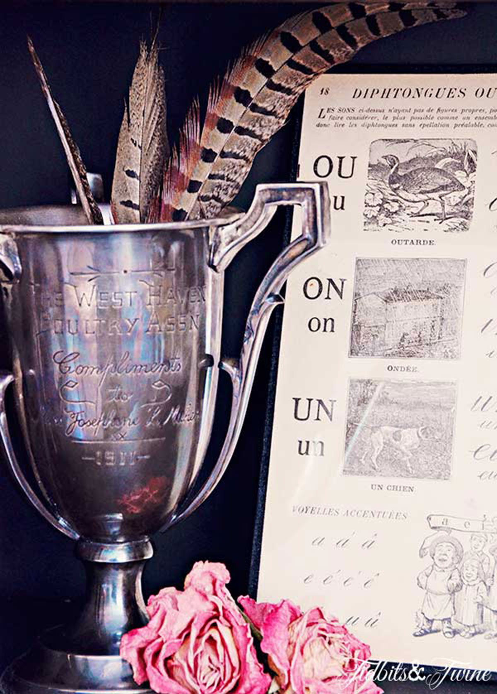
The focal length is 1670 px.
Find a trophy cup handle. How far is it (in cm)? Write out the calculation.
Location: (264, 296)
Endpoints: (178, 521), (292, 185)
Apparent size = sqrt((292 - 178)^2 + (521 - 185)^2) = 355 px
Real size: about 14.3 cm
Distance from the camera = focal length * real size / apparent size = 1670 * 14.3 / 355 = 67.3 cm
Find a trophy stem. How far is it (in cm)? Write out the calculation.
Location: (108, 596)
Endpoints: (92, 654), (125, 543)
Apparent size = sqrt((125 - 92)^2 + (654 - 543)^2) = 116 px
Real size: about 4.8 cm
Distance from the camera = focal length * real size / apparent size = 1670 * 4.8 / 116 = 69.1 cm
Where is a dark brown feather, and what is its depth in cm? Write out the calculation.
Location: (68, 145)
Endpoints: (27, 37), (97, 222)
Apparent size = sqrt((97 - 27)^2 + (222 - 37)^2) = 198 px
Real size: about 8.0 cm
Distance from the camera = focal length * real size / apparent size = 1670 * 8.0 / 198 = 67.5 cm
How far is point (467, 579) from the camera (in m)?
0.711
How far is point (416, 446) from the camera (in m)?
0.720
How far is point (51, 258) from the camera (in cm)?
64.9
